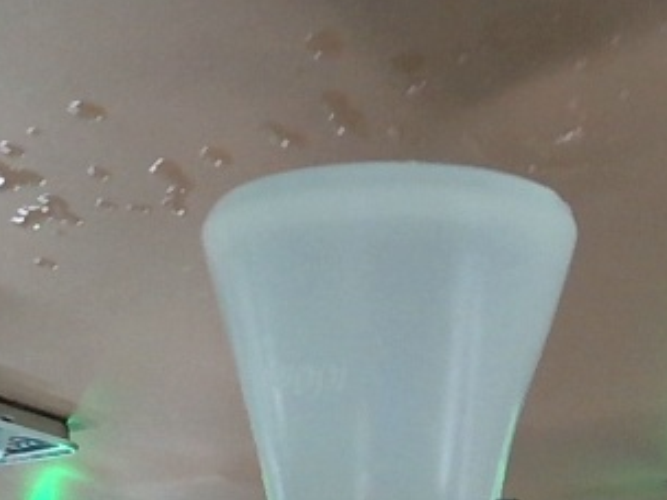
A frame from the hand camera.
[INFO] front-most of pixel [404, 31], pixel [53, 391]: Pixel [404, 31].
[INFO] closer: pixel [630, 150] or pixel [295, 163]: Pixel [630, 150].
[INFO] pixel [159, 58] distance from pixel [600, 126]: 5 in.
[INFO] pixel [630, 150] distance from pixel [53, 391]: 19 in.
